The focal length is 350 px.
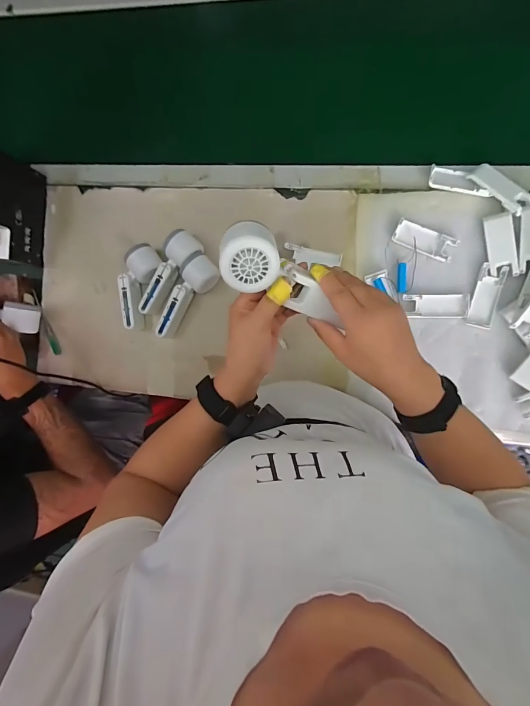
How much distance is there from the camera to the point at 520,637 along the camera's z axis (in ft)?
0.654

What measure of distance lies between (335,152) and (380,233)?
383mm

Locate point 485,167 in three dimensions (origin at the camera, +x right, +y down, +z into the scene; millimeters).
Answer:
(354, -298, 563)

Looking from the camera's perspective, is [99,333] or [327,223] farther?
[99,333]

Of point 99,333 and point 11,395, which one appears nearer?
point 11,395

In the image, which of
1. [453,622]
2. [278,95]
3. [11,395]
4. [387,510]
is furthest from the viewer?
[278,95]

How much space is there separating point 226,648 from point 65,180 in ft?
2.611

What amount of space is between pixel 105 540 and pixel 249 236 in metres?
0.289

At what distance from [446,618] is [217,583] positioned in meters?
0.132

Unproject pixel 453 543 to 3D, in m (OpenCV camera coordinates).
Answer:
(0.126, 0.128, 0.234)

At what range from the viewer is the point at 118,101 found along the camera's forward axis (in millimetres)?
865

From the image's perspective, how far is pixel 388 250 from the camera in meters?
0.606

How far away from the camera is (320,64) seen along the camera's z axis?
2.516ft

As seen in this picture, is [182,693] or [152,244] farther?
[152,244]

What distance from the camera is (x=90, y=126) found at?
0.868m

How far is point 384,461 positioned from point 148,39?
104.5 cm

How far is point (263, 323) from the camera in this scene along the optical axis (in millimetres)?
360

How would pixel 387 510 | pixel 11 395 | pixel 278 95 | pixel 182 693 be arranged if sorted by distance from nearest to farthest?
pixel 182 693 < pixel 387 510 < pixel 11 395 < pixel 278 95

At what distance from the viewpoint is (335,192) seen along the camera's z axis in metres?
0.616

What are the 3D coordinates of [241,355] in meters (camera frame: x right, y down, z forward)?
(-0.025, 0.003, 0.369)

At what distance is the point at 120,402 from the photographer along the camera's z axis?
33.87 inches

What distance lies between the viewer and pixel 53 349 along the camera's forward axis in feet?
2.295

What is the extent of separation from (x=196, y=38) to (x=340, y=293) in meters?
0.848
